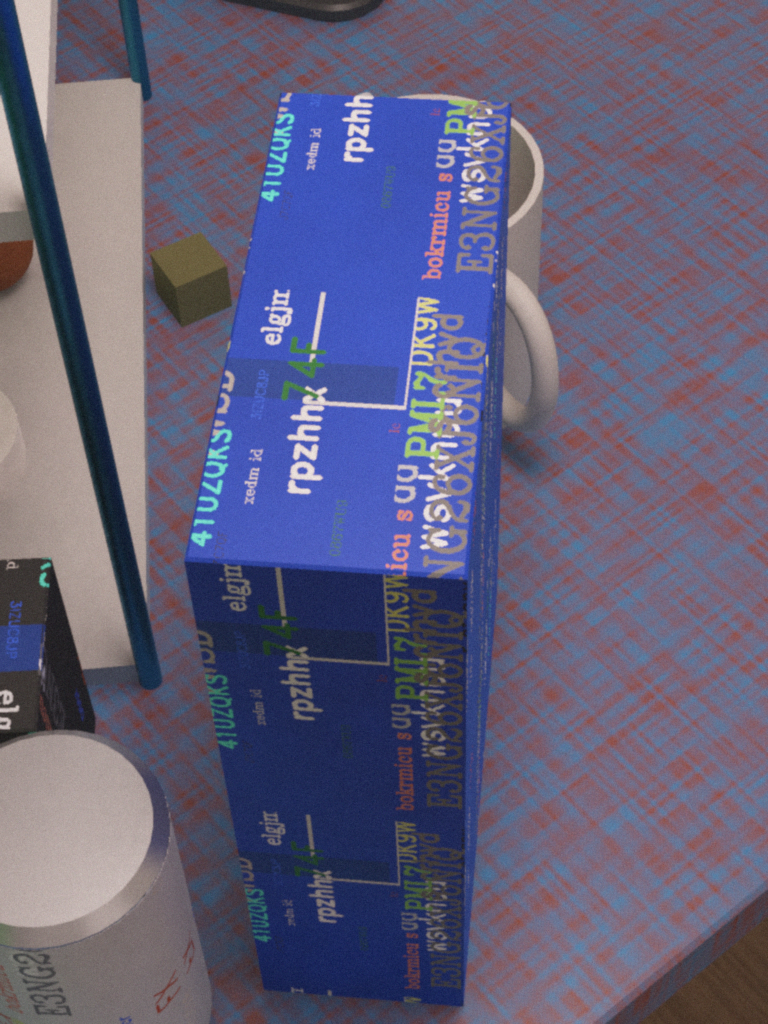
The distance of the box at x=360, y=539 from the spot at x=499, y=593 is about 27.9 cm.
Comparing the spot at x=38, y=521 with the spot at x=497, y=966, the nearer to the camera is the spot at x=497, y=966.
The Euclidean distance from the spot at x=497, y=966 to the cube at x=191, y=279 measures 31.1 cm.
